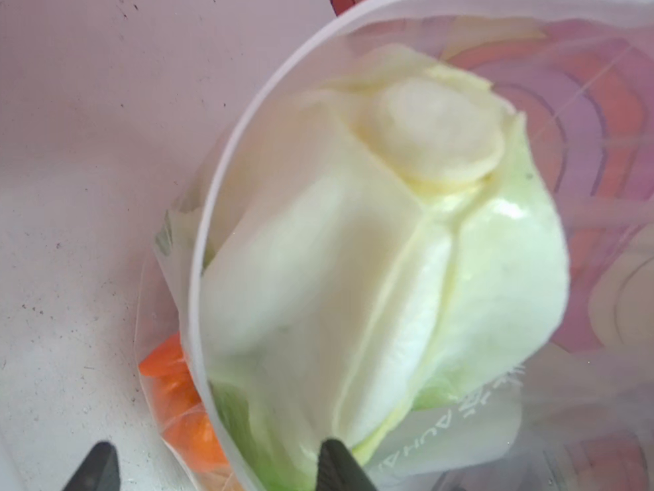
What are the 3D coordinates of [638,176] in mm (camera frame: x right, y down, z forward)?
(304, -69, 539)

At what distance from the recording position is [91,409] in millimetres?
267

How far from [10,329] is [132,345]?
0.082 metres

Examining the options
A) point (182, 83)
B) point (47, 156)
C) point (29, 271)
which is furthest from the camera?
point (182, 83)

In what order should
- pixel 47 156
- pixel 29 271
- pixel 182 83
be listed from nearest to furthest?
1. pixel 29 271
2. pixel 47 156
3. pixel 182 83

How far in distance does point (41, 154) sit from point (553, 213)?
300 mm

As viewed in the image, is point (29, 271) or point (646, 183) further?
point (646, 183)

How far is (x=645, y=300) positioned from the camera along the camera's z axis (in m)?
0.591

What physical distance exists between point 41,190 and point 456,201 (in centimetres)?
28.0

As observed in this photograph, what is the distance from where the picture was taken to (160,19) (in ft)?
1.233

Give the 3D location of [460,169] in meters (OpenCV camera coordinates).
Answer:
(0.024, -0.014, 0.094)

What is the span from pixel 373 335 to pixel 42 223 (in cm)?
25.8

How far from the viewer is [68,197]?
0.922 ft

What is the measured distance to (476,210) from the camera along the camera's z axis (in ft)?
0.319

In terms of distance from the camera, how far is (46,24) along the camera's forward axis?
29.4 cm

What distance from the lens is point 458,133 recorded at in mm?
96

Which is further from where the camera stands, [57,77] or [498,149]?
[57,77]

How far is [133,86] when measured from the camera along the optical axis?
0.340 metres

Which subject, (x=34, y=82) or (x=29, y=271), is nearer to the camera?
(x=29, y=271)

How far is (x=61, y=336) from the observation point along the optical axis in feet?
0.859

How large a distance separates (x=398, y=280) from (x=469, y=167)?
0.025 meters

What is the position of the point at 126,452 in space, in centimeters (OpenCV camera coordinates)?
(-13.3, 12.9, 28.0)

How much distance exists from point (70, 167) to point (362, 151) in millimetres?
271
